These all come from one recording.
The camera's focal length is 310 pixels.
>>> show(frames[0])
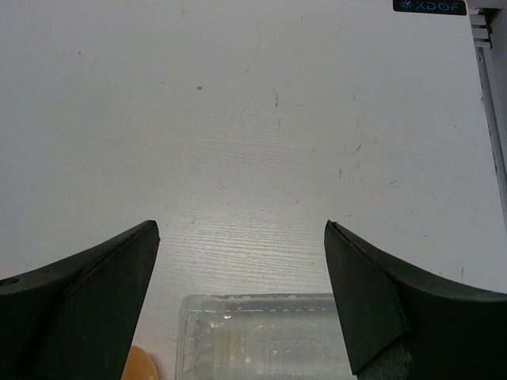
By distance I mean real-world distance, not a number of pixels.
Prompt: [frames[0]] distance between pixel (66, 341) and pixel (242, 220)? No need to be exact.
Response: About 29cm

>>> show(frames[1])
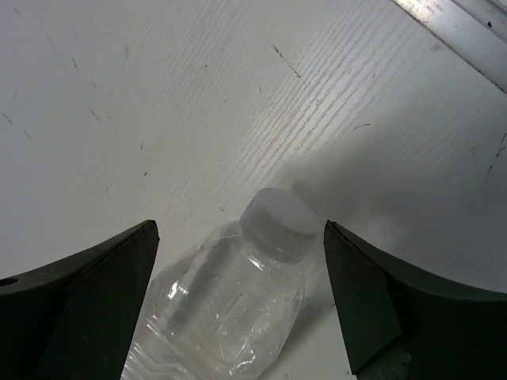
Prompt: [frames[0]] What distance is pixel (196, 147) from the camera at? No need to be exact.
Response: About 40cm

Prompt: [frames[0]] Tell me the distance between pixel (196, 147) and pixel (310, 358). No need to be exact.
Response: About 28cm

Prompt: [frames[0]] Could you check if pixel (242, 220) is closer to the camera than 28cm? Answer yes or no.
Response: No

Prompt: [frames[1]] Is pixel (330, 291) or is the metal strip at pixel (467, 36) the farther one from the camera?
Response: Pixel (330, 291)

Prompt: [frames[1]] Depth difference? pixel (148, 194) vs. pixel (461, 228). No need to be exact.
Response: About 9cm

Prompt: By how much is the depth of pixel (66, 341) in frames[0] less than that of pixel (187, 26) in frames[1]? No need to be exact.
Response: 13cm

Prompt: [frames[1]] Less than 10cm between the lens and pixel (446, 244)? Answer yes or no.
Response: No

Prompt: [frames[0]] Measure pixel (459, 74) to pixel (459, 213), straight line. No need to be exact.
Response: About 21cm

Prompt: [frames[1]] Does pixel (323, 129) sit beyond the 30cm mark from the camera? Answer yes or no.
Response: No

